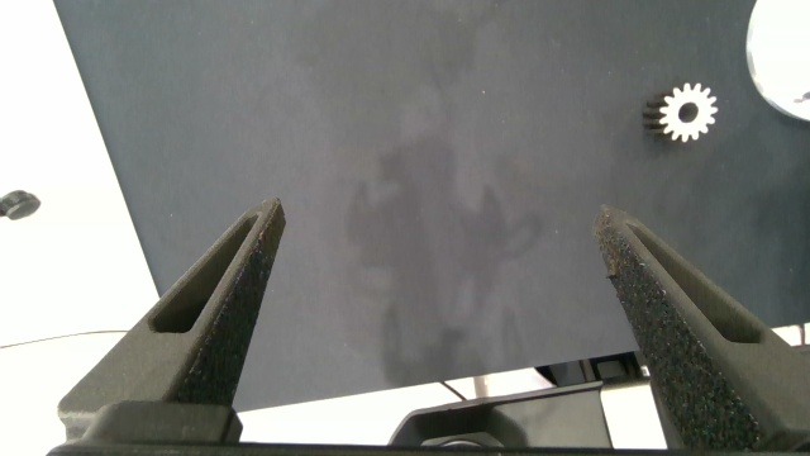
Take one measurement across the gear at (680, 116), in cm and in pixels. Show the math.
Physical size ~ 3.8 cm
Edge pixels: (680, 89), (680, 139)
Apparent size = 139 - 89 = 50 px
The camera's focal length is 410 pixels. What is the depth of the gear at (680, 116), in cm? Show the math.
Distance from the camera = focal length * physical size / apparent size = 410 * 3.8 / 50 = 31.2 cm
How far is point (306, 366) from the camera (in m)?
0.390
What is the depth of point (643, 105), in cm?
33.1
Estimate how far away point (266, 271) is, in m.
0.114
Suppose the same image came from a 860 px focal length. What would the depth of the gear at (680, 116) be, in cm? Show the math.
Distance from the camera = focal length * physical size / apparent size = 860 * 3.8 / 50 = 65.4 cm
